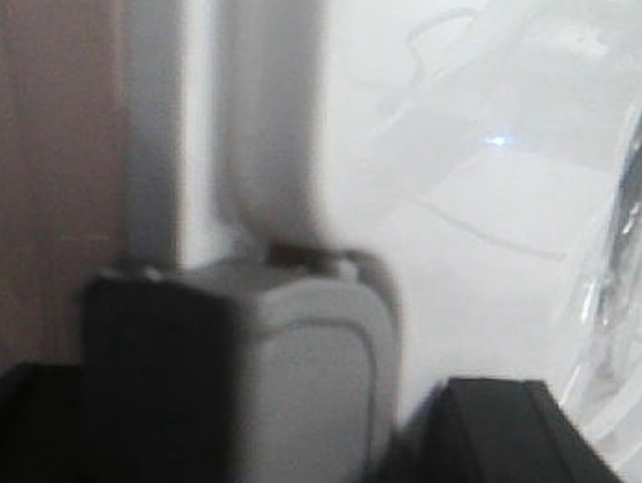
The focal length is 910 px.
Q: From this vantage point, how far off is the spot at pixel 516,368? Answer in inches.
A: Somewhere near 5.3 in.
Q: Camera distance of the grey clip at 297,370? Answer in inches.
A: Roughly 3.5 in.
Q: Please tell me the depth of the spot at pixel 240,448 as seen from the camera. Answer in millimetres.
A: 84 mm or so.
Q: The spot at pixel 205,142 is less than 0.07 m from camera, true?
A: no
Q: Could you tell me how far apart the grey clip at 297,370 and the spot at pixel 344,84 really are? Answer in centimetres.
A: About 2.8 cm.
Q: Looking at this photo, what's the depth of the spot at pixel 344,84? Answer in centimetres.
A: The camera is 8.9 cm from the spot at pixel 344,84.
